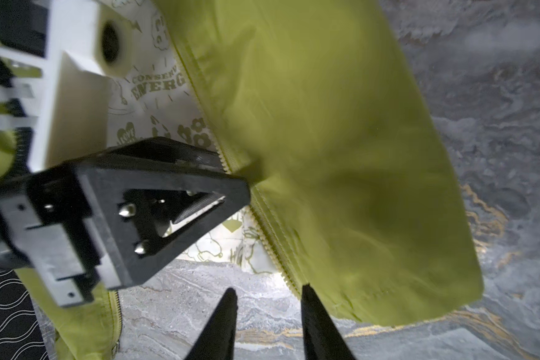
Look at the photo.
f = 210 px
[request] Along the approach direction, how far is the zipper @ column 272, row 231 past the fingertips (centimeters)? Say it as you would aloud.
[reply] Six centimetres.
